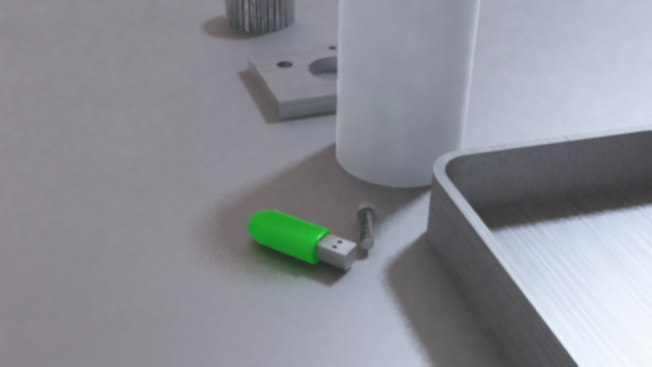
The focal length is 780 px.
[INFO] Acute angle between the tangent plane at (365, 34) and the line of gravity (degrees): 0°
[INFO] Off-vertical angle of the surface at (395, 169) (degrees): 0°
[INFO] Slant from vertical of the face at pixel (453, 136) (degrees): 0°
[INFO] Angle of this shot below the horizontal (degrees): 32°
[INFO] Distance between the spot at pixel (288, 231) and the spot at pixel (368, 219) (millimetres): 33 mm
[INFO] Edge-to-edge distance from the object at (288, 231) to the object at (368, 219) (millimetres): 6 mm
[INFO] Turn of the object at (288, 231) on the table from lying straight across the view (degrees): 31°
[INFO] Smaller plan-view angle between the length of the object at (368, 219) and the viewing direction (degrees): 3°
